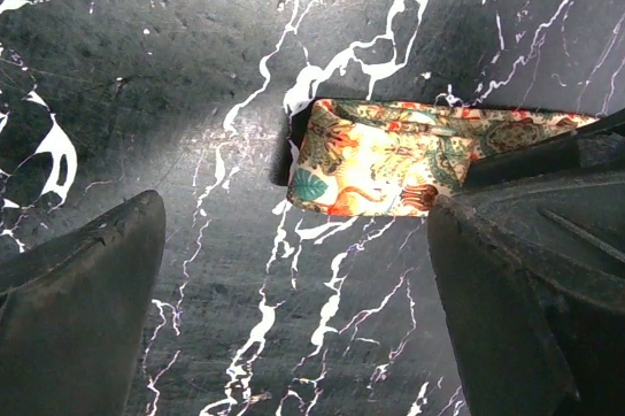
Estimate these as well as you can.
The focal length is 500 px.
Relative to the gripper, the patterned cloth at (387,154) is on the right.
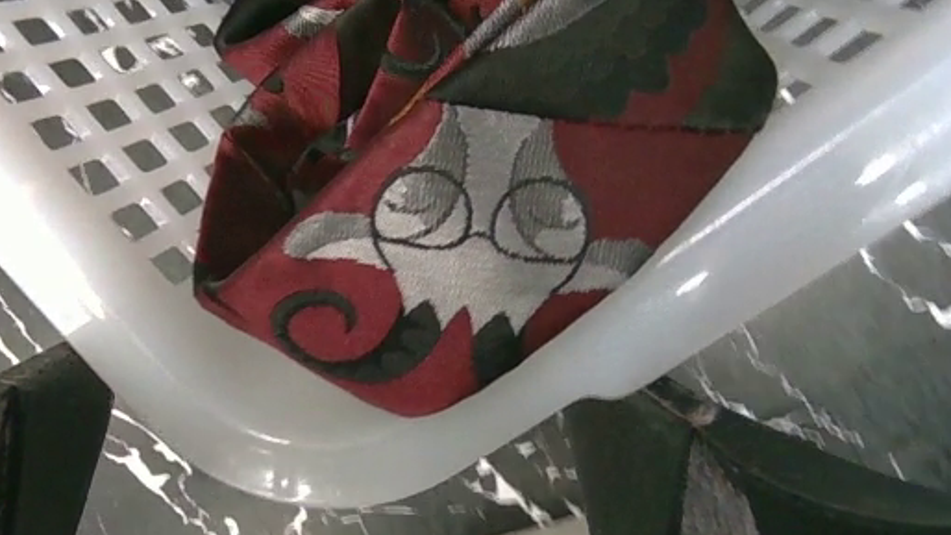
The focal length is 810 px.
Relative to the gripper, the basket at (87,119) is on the left.
